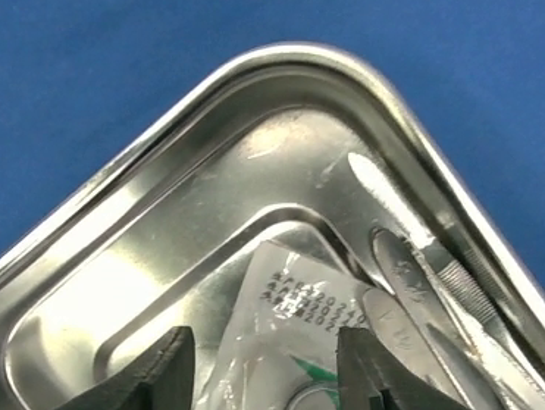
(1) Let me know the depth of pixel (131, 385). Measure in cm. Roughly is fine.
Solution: 10
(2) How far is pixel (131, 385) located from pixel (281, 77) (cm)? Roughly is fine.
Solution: 8
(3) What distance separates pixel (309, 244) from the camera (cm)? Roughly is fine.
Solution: 18
